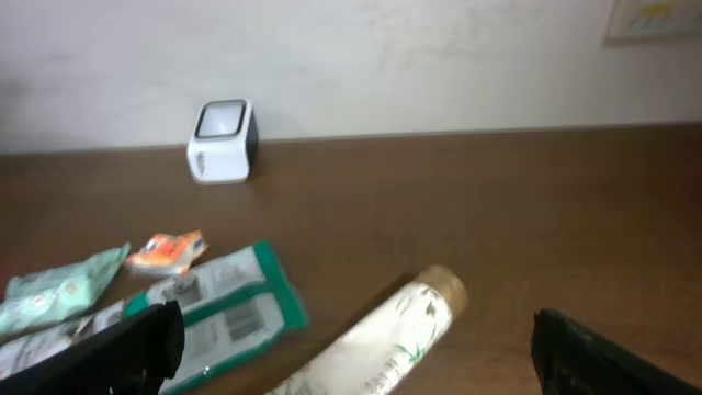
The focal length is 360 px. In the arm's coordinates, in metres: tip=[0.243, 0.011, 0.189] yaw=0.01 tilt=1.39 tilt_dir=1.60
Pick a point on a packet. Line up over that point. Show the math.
Packet: at (49, 295)
Spot straight below the gripper: below the picture
Error right in the picture ≈ -0.300 m
Error up in the picture ≈ 0.160 m
Picture right, in the arm's axes = (cos(yaw), sin(yaw)) = (cos(0.01), sin(0.01)) = (1.000, 0.010)
Picture up, in the arm's axes = (-sin(yaw), cos(yaw)) = (-0.010, 1.000)
Move = error right * picture right + error up * picture up = -0.300 * (1.000, 0.010) + 0.160 * (-0.010, 1.000) = (-0.302, 0.157) m
Goal = tip + move = (0.243, 0.011) + (-0.302, 0.157) = (-0.059, 0.168) m
Length of the move = sqrt((-0.302)^2 + 0.157^2) = 0.340 m
Already lined up (within 0.02 m)? 0.340 >= 0.02, so no
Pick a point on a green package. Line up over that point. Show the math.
Green package: at (235, 295)
Spot straight below the gripper: below the picture
Error right in the picture ≈ -0.127 m
Error up in the picture ≈ 0.167 m
Picture right, in the arm's axes = (cos(yaw), sin(yaw)) = (cos(0.01), sin(0.01)) = (1.000, 0.010)
Picture up, in the arm's axes = (-sin(yaw), cos(yaw)) = (-0.010, 1.000)
Move = error right * picture right + error up * picture up = -0.127 * (1.000, 0.010) + 0.167 * (-0.010, 1.000) = (-0.129, 0.166) m
Goal = tip + move = (0.243, 0.011) + (-0.129, 0.166) = (0.114, 0.177) m
Length of the move = sqrt((-0.129)^2 + 0.166^2) = 0.210 m
Already lined up (within 0.02 m)? 0.210 >= 0.02, so no
